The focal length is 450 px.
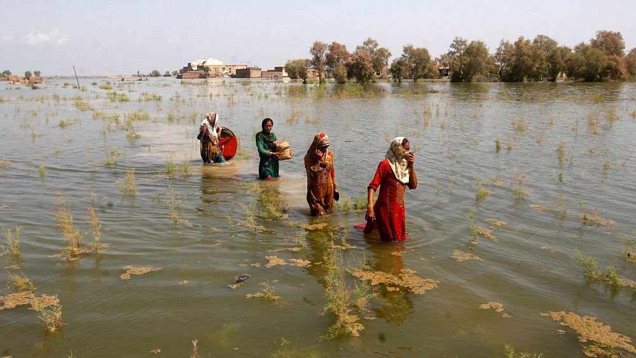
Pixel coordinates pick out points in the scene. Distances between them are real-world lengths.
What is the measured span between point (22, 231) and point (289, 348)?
458cm

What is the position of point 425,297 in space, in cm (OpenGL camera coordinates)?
(106, -117, -445)

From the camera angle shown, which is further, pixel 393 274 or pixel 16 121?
pixel 16 121

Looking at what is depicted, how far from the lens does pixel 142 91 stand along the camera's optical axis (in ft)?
147

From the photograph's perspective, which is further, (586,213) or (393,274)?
(586,213)

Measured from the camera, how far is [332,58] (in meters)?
57.2

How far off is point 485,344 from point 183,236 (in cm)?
395

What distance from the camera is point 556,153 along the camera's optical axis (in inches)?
447

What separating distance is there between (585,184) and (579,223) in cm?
245

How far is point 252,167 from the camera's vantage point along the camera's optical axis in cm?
1048

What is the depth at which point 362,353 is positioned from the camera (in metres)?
3.55

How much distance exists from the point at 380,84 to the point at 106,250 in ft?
157

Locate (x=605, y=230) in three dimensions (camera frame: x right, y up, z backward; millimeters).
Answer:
(3973, -711, -6262)

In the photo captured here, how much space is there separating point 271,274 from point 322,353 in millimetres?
1508

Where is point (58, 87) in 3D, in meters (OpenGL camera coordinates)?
(-31.91, 11.28, -55.84)

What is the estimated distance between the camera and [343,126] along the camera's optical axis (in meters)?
17.1

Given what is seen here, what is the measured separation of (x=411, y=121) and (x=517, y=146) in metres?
6.25

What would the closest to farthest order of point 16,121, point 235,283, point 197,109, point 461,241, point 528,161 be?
point 235,283 < point 461,241 < point 528,161 < point 16,121 < point 197,109

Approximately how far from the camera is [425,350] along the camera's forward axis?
362 cm

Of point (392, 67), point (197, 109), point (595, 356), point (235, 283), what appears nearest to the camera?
point (595, 356)

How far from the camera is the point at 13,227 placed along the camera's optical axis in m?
6.28

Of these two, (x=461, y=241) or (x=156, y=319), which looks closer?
(x=156, y=319)

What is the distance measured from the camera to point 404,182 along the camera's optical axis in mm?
5500
